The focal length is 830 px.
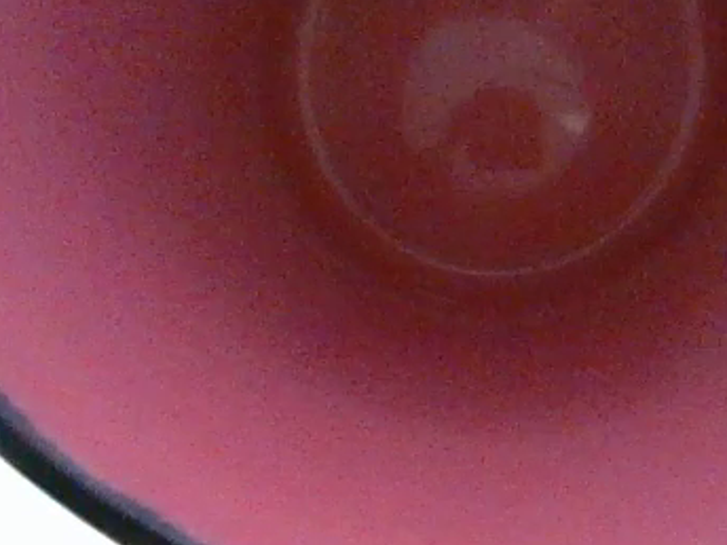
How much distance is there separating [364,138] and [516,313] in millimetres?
48

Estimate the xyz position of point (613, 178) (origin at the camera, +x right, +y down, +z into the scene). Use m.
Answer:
(0.046, -0.017, 0.149)

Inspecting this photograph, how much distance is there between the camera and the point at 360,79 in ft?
0.508

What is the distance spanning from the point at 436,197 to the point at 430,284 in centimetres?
1.7

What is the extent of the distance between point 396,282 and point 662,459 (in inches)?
3.39

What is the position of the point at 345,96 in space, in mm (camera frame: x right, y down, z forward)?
(-3, -33, 155)

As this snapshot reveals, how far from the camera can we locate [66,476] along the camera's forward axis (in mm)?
48

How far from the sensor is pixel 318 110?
0.512 feet

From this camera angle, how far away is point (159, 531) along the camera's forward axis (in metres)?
0.047

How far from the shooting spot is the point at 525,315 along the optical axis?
0.412ft

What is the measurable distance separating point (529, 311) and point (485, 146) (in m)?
0.039

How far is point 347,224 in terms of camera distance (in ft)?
0.502

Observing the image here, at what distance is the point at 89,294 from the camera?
2.46 inches

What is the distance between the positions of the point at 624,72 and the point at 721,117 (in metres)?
0.023

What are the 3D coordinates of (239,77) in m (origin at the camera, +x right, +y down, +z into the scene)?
(-0.017, -0.028, 0.120)

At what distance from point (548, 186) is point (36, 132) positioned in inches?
4.08

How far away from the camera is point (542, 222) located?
0.152 meters

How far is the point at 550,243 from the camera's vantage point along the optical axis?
152 millimetres
